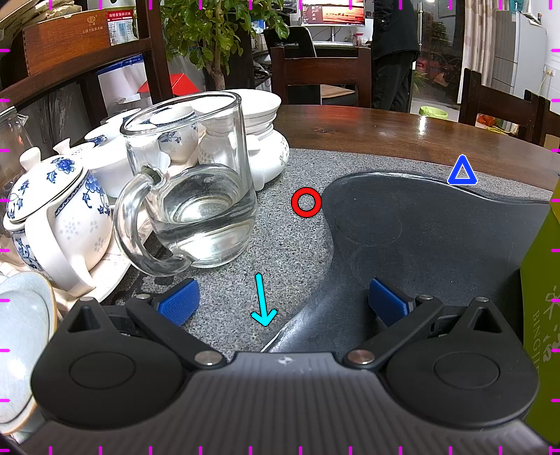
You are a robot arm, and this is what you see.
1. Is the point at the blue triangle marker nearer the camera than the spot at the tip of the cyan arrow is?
nope
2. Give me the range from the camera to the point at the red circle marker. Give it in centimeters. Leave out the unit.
22.7
